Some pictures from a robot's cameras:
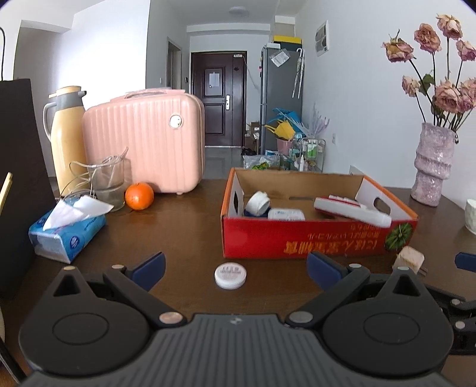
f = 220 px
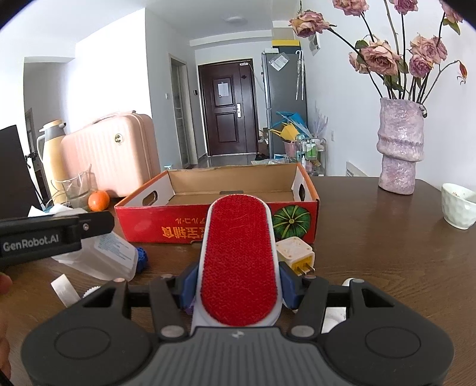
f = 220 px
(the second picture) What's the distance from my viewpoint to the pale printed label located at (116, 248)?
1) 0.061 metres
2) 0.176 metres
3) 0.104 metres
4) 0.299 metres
2)

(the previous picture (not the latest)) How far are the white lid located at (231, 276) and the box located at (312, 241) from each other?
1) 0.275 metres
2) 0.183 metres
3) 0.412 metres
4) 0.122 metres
4)

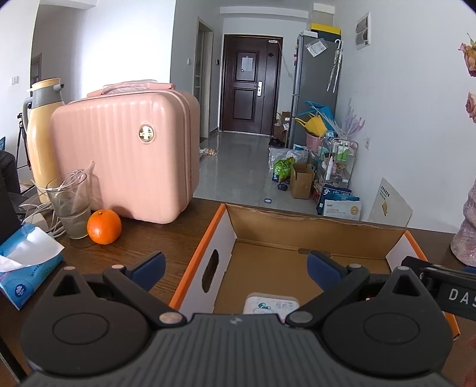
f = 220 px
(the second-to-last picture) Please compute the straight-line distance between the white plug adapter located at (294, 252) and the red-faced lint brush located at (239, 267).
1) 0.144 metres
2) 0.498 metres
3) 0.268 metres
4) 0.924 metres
1)

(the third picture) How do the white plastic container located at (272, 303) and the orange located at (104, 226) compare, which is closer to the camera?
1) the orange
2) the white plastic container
2)

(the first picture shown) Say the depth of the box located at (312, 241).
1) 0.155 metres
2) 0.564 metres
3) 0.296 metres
3)

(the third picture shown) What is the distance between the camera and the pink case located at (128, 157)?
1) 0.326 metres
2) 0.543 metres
1)

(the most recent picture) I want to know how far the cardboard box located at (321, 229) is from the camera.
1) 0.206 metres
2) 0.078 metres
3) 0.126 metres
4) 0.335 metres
4)

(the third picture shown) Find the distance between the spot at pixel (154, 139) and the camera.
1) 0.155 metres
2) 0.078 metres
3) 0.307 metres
3)

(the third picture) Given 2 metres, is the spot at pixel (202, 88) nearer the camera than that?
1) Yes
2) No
2)

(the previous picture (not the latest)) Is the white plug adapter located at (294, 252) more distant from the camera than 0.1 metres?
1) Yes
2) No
1)

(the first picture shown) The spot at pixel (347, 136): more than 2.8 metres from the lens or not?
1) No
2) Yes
1)

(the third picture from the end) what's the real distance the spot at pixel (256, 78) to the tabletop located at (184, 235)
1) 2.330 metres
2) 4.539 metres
2)

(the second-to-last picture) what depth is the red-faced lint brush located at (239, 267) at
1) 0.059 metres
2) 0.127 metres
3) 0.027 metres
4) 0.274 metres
2)

